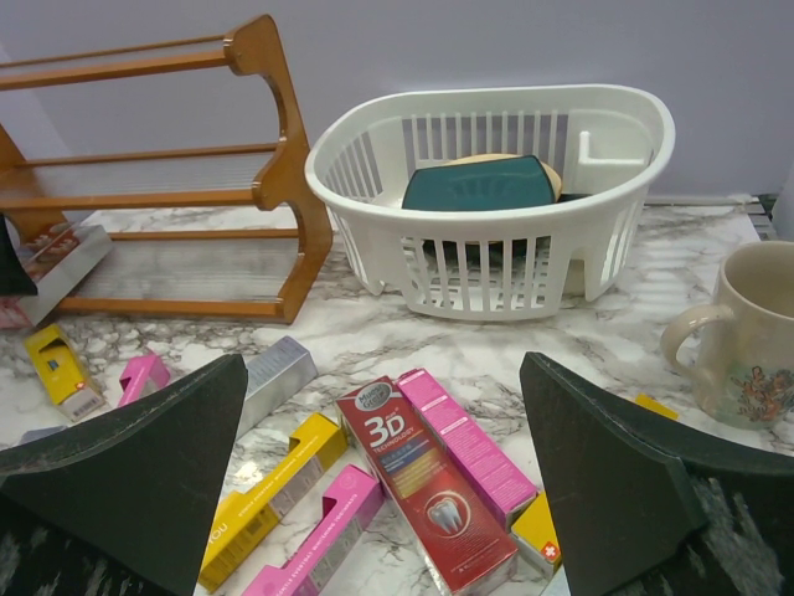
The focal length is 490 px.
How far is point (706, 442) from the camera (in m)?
0.078
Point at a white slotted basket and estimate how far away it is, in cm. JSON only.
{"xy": [484, 266], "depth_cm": 47.8}
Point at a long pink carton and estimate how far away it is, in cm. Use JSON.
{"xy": [505, 491], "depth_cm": 36.7}
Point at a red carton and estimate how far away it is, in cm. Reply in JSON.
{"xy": [469, 551], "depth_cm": 33.1}
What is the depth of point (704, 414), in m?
0.429
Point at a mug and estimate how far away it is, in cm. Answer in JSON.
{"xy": [740, 375], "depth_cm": 37.4}
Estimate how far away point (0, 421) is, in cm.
55.1
